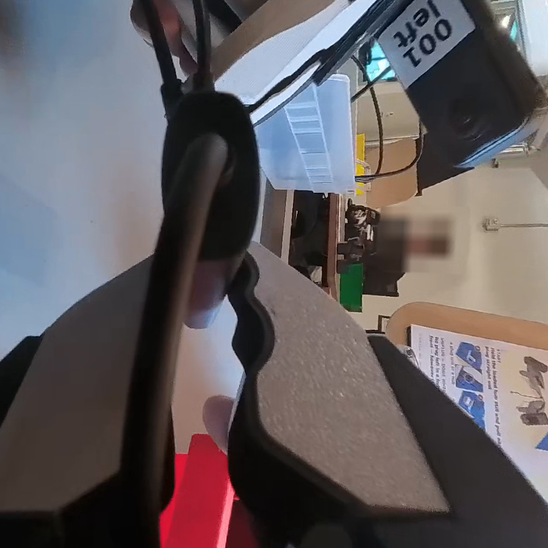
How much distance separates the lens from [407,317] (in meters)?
0.578

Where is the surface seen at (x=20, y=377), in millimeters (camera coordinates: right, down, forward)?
(-47, 19, 77)

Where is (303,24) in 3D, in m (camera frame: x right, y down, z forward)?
(0.006, -0.070, 0.136)

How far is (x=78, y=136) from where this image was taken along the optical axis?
0.183m

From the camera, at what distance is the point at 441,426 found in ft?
0.260

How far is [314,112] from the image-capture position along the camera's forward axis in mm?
385

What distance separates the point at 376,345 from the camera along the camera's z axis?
3.76 inches

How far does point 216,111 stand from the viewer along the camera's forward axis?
0.252 ft

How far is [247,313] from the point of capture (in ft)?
0.344

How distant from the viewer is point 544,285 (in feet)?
15.956

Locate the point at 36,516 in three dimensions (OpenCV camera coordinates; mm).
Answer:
(-33, 33, 57)

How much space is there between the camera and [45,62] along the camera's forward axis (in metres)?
0.163
